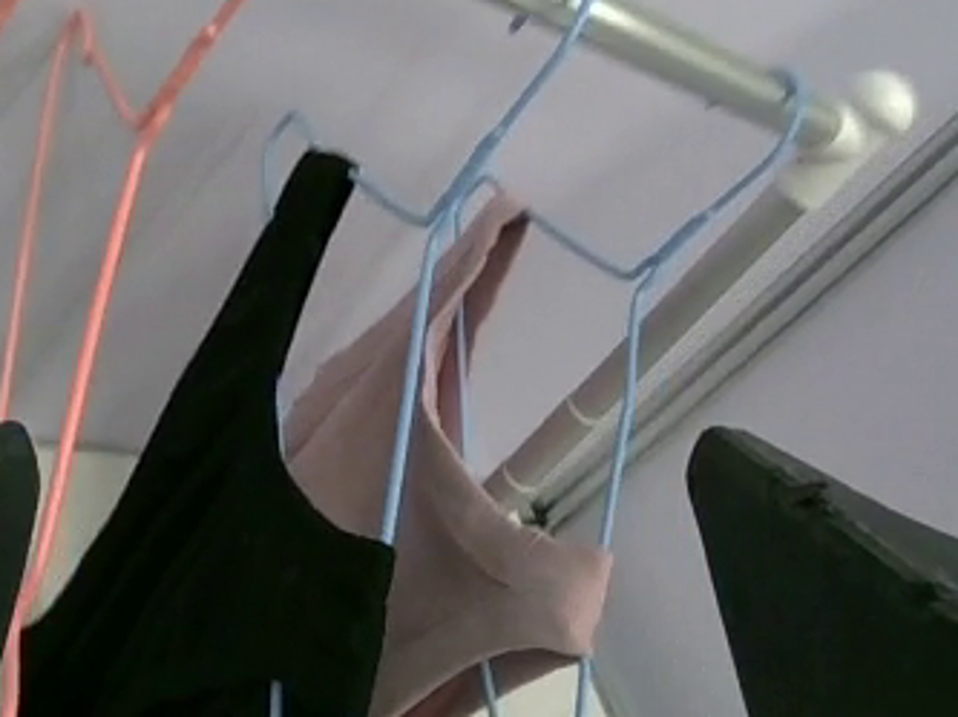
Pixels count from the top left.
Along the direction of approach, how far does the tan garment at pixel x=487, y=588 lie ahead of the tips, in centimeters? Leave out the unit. 12.5
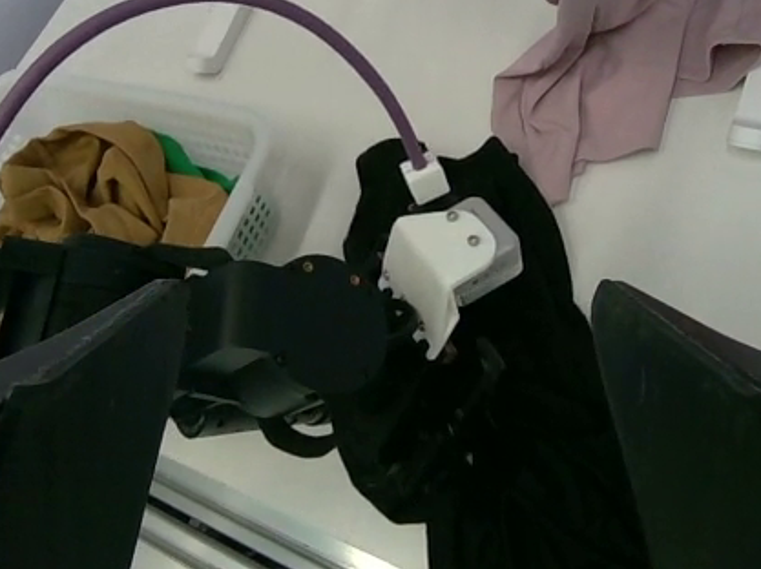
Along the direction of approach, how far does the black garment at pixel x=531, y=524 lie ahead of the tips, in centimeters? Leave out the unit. 4.7
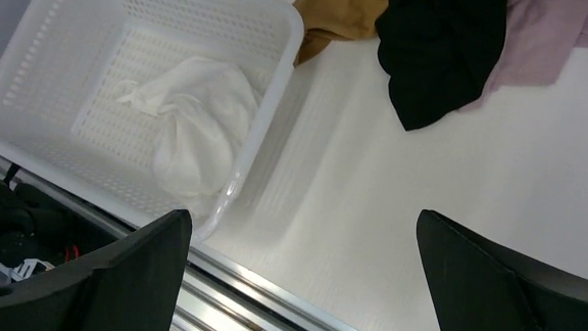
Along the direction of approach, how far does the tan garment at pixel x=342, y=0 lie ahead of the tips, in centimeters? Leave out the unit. 37.7
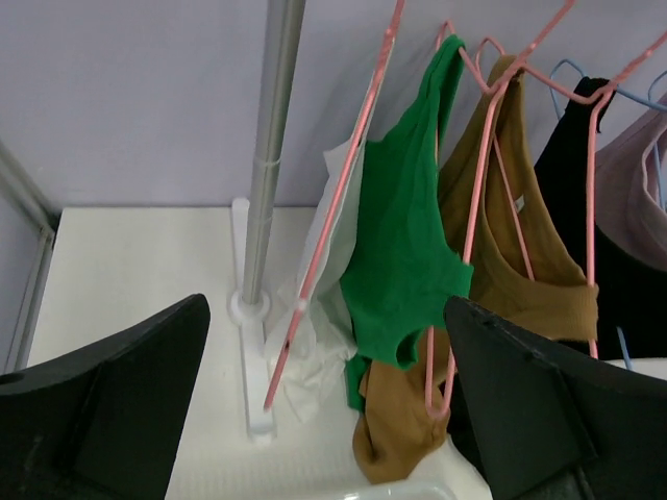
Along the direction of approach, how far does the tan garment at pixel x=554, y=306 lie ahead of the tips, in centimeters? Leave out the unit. 8.3
